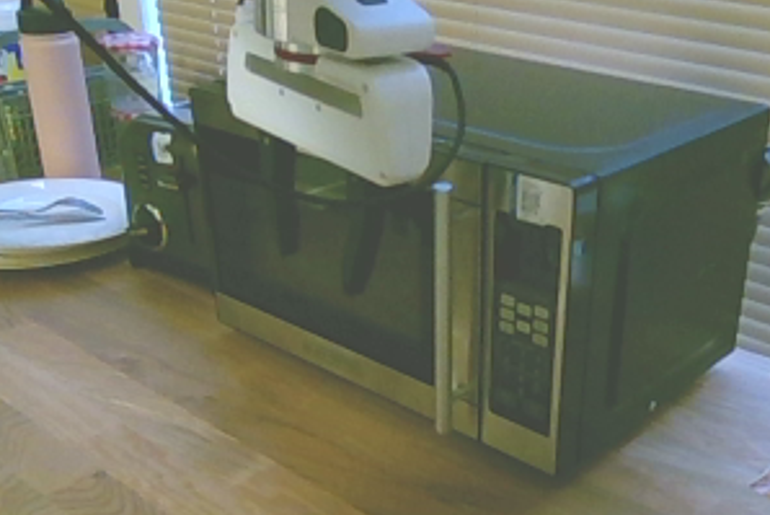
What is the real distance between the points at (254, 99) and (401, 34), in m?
0.165
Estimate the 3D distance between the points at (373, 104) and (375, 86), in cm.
1.2
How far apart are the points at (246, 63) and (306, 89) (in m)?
0.073
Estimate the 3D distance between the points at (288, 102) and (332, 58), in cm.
8.1
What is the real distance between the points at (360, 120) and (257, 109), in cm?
12.7
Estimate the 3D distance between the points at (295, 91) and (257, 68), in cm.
5.3
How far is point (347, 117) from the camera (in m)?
0.663
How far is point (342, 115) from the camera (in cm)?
66.7
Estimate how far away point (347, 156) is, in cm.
67.6
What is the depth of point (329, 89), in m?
0.674
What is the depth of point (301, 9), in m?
0.632
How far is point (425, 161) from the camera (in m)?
0.659
